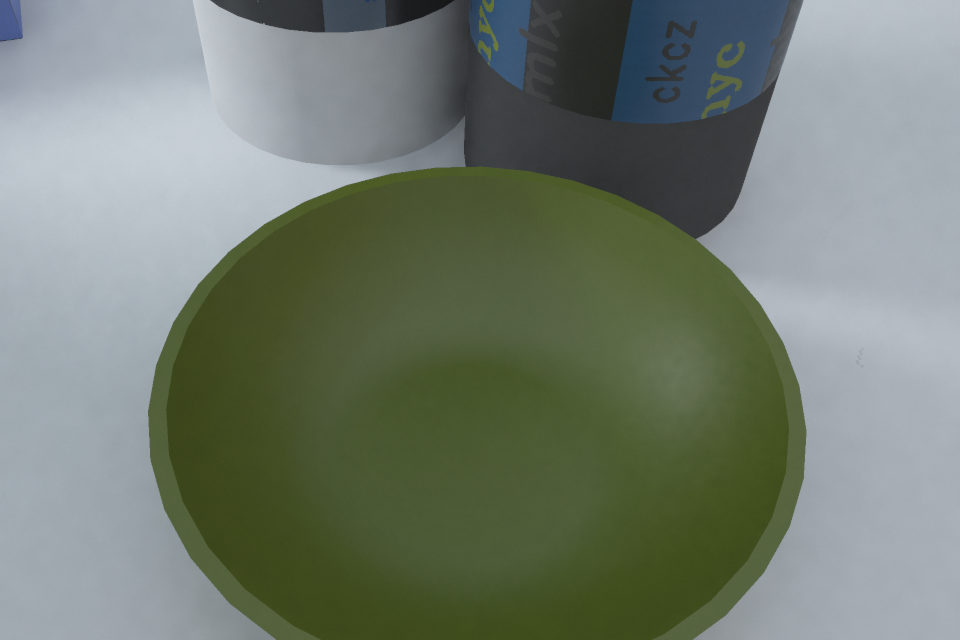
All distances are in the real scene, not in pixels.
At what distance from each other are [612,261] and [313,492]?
0.08 m

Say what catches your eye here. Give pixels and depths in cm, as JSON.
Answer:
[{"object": "bowl", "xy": [476, 418], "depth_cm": 20.0}]

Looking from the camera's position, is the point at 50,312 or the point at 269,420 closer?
the point at 269,420

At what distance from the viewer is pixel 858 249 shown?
24.5 centimetres

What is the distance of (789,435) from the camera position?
168mm

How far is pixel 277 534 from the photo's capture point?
0.565ft

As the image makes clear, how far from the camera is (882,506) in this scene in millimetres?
196

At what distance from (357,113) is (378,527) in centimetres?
11.2

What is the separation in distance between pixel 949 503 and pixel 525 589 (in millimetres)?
90

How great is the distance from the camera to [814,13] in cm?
31.8

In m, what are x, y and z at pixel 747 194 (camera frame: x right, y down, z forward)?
(0.071, -0.033, 0.257)

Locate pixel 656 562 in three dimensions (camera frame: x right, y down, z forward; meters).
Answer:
(0.031, 0.043, 0.172)

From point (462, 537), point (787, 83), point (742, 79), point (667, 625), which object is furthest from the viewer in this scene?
point (787, 83)

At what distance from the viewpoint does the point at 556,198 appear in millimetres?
210

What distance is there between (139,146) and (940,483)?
0.21 meters

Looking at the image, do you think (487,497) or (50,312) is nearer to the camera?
(487,497)

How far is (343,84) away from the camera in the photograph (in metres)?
0.24

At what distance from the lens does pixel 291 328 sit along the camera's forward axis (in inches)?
7.86
